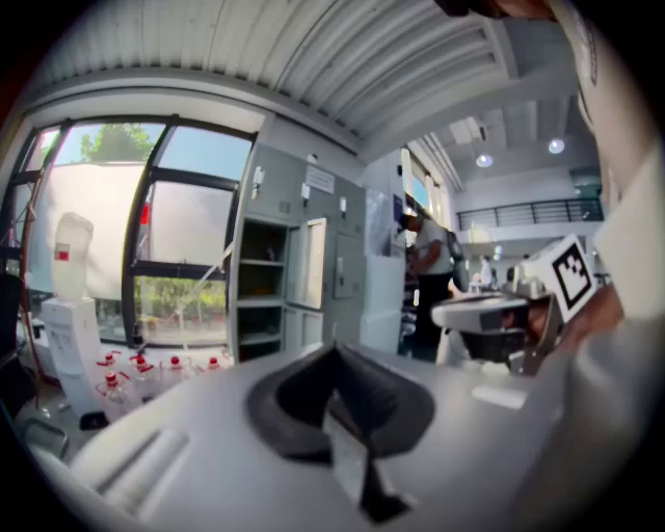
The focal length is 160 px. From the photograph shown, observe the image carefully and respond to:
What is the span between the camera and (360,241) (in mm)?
1198

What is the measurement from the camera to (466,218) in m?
4.930

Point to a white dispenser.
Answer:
[72, 313]

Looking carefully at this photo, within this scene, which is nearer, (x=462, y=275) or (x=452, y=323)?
(x=452, y=323)

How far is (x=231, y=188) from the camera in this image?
1225 mm

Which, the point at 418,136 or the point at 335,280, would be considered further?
the point at 418,136

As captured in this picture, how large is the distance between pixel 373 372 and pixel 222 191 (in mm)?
1733

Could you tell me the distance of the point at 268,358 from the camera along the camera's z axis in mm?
75

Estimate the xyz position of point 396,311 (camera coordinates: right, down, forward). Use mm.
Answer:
(594, 437, 1411)

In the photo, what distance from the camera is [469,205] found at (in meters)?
4.755

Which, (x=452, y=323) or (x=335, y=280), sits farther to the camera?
(x=335, y=280)

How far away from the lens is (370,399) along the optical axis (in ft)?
0.213

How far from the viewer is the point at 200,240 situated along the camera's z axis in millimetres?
1107

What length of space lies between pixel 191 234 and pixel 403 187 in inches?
125.47

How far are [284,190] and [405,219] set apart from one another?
1.561 meters

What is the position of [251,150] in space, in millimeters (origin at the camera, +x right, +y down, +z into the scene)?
(-871, -1225, 1319)

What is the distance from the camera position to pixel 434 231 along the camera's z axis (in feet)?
5.075

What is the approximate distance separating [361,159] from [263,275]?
188.4cm

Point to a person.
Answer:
(428, 282)
